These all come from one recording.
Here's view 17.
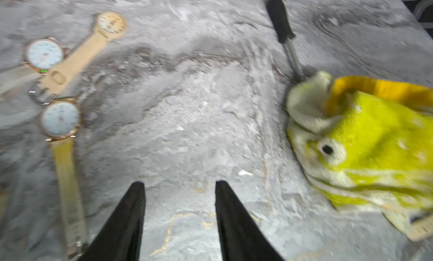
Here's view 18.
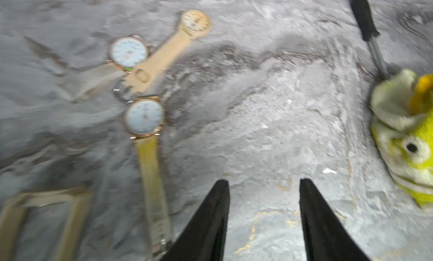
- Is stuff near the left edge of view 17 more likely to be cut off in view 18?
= no
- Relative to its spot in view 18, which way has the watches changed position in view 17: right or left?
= left
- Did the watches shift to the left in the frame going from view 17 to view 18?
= no
